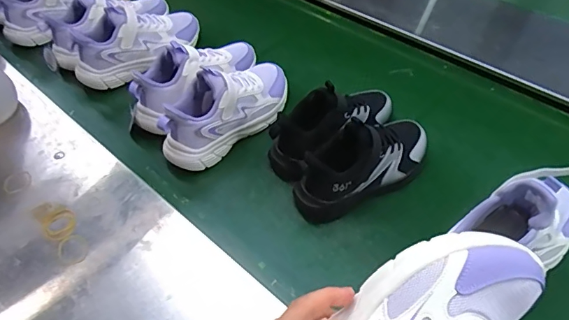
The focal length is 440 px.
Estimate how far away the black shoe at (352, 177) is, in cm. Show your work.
Opposite edges: (293, 196), (425, 131)
Physical span parallel to the image plane: about 20.2 cm
Span in the image = sqrt((425 - 293)^2 + (196 - 131)^2) = 147 px
Depth = focal length * physical span / span in the image = 440 * 20.2 / 147 = 60.5 cm
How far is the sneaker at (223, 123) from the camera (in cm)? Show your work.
Opposite edges: (162, 153), (281, 67)
Physical span parallel to the image plane: about 22.9 cm
Span in the image = sqrt((281 - 162)^2 + (153 - 67)^2) = 147 px
Depth = focal length * physical span / span in the image = 440 * 22.9 / 147 = 68.5 cm
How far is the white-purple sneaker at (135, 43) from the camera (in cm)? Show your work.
Opposite edges: (76, 79), (193, 14)
Physical span parallel to the image plane: about 25.0 cm
Span in the image = sqrt((193 - 76)^2 + (79 - 14)^2) = 134 px
Depth = focal length * physical span / span in the image = 440 * 25.0 / 134 = 82.1 cm
